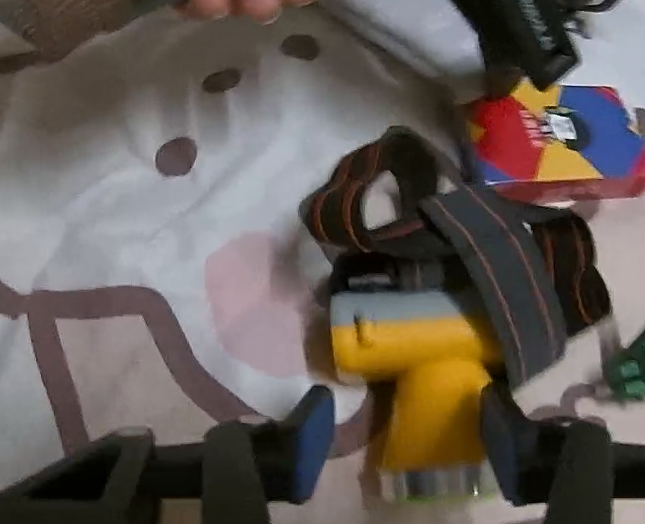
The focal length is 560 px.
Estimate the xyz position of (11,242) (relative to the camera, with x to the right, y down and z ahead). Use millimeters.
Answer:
(-133, -8, 213)

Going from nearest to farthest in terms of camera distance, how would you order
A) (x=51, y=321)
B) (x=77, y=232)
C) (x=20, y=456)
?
(x=20, y=456) < (x=51, y=321) < (x=77, y=232)

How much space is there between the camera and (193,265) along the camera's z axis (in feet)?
0.71

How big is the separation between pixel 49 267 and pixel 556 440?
0.639ft

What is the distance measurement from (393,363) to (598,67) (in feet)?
0.73

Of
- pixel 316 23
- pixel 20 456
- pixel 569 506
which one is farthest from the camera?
pixel 316 23

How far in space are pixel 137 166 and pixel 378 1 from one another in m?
0.14

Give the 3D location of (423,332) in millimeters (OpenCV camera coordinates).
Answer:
(31, 22, 172)

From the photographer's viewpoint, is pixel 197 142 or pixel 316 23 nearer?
pixel 197 142

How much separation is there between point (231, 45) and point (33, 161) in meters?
0.11

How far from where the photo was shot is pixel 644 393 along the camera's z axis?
0.631 ft

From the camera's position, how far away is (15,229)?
0.710ft

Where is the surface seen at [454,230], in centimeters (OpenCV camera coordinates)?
(4.0, -1.0, 17.0)

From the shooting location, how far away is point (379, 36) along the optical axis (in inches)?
10.00

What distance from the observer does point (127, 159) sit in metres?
0.24

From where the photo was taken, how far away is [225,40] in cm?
27.0

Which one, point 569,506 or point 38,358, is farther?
point 38,358

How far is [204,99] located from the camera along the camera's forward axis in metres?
0.25

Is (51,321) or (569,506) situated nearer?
(569,506)

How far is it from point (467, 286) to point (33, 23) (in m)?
0.16

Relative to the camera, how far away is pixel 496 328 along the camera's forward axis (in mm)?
166

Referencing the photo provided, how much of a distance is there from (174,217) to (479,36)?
13.8 centimetres

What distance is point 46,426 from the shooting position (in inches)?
7.03
